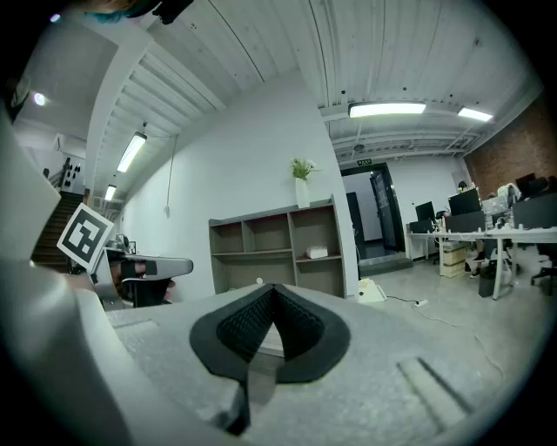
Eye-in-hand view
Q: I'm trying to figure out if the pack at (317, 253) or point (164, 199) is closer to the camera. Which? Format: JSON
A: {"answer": "pack at (317, 253)"}
